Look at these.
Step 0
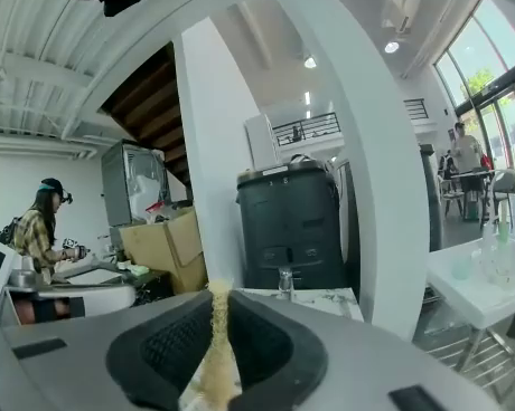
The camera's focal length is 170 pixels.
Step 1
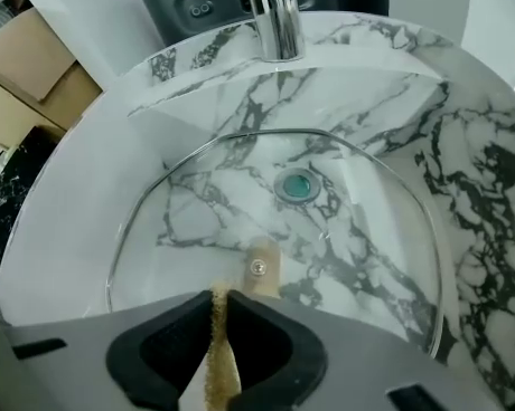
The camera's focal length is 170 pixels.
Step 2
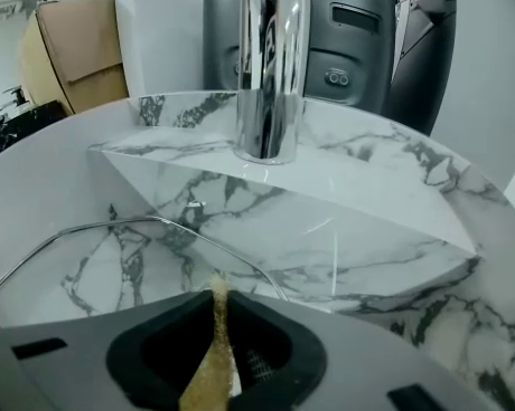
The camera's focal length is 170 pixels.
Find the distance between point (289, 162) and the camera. 0.12 m
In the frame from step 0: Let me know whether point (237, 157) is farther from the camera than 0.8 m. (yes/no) Yes
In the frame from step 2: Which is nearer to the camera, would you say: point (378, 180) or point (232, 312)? Point (232, 312)
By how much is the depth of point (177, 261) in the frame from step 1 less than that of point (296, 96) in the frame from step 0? 4.40 m
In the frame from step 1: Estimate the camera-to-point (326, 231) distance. 0.19 m
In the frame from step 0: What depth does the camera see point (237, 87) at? 2.16 m
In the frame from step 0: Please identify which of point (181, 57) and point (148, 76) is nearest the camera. Point (181, 57)
